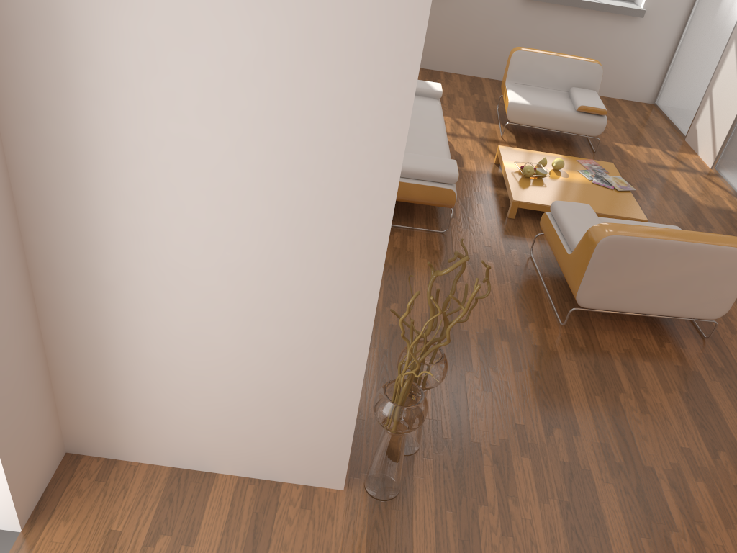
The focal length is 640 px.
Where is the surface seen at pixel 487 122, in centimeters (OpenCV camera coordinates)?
(118, -153, 631)

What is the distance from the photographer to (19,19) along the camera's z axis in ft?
5.25

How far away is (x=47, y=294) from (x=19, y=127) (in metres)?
0.58

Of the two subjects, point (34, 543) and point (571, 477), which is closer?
point (34, 543)

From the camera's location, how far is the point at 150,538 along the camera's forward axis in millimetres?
2304

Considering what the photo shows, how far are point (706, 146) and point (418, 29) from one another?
18.6 ft

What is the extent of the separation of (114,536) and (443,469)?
1.32m

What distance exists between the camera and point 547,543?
251cm

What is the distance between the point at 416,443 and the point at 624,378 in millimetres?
1333

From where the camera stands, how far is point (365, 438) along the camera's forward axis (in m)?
2.82

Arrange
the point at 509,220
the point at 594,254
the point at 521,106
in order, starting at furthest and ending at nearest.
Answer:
the point at 521,106 → the point at 509,220 → the point at 594,254

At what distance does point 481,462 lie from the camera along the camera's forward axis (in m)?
2.80

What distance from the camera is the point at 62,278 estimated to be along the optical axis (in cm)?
205

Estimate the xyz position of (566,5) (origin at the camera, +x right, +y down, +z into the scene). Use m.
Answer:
(2.15, -2.94, 6.93)

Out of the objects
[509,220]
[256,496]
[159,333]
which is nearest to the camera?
[159,333]

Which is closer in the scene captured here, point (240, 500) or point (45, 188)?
point (45, 188)

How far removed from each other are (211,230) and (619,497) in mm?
2063

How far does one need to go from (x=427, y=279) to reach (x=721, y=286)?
5.34 ft

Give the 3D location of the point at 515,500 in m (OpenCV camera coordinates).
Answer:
(0.61, 0.93, 2.66)

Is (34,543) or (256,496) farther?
(256,496)

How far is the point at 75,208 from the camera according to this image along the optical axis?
1.90 m

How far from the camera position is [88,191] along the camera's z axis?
187cm

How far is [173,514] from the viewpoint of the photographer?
94.2 inches
